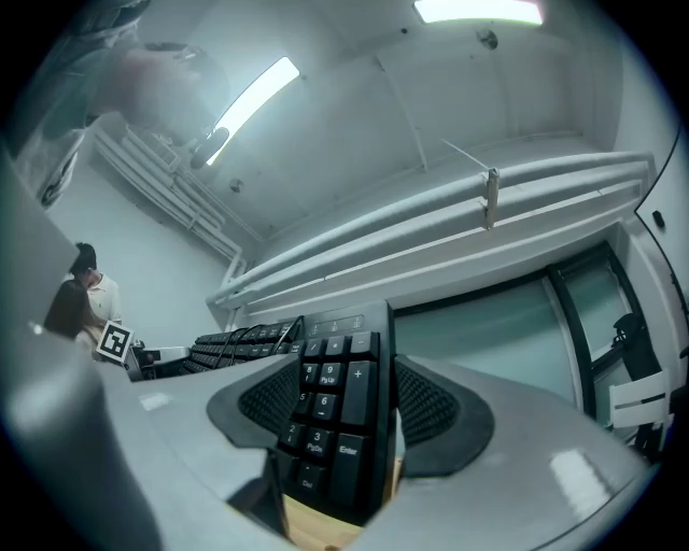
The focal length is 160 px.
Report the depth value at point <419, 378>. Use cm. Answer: It's roughly 6.6 cm from the lens.
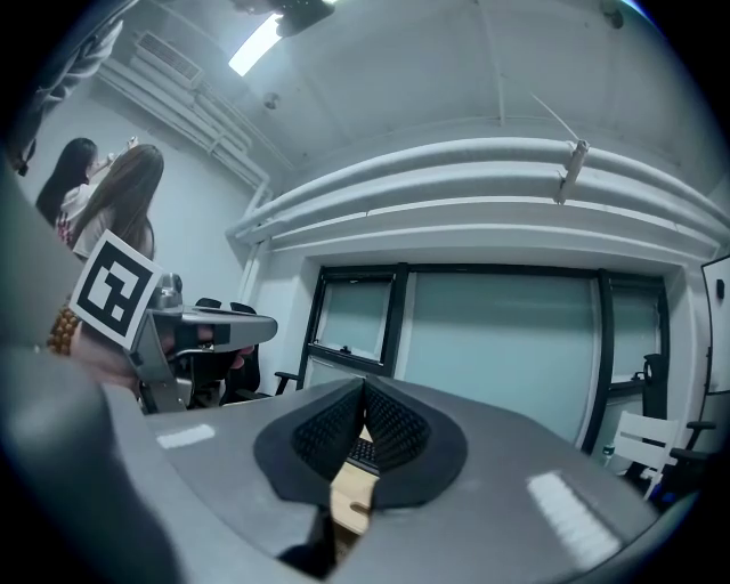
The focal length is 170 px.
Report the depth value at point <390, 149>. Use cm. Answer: It's roughly 149.1 cm from the lens.
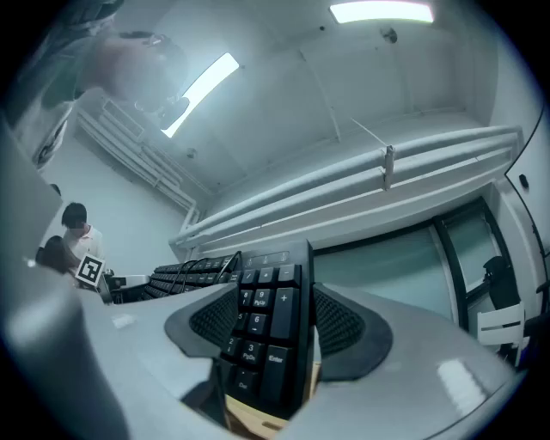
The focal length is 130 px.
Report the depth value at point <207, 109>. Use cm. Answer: It's roughly 57.4 cm from the lens.
